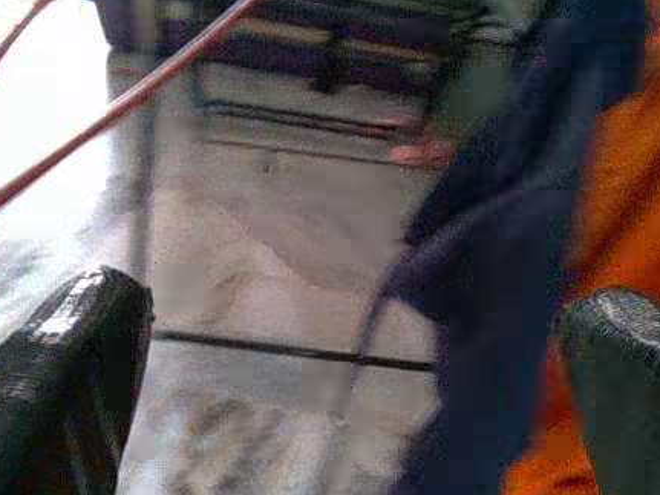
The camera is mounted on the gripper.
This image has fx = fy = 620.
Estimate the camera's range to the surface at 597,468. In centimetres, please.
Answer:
9.2 centimetres
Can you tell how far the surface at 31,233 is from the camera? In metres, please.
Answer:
1.146 metres
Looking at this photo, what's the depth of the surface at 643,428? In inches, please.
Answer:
3.1 inches
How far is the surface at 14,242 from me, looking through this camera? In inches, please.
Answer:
44.1 inches
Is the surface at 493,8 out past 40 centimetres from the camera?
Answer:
yes
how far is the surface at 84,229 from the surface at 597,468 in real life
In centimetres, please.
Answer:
121.1 centimetres
